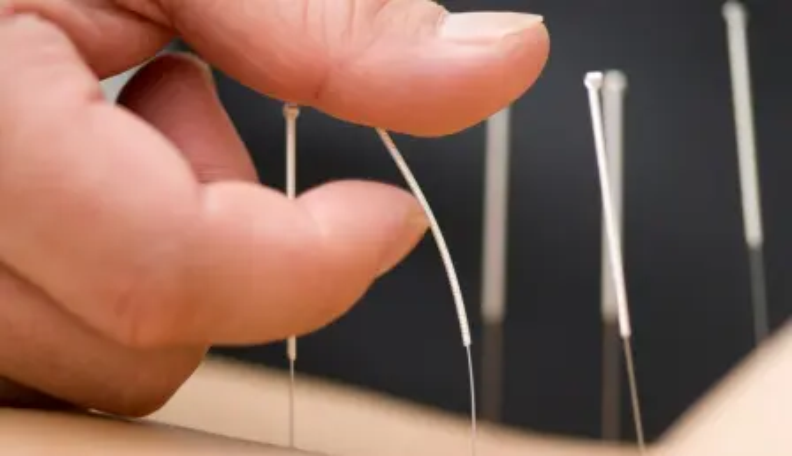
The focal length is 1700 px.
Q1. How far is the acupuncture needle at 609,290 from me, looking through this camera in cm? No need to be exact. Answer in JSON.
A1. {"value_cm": 22}

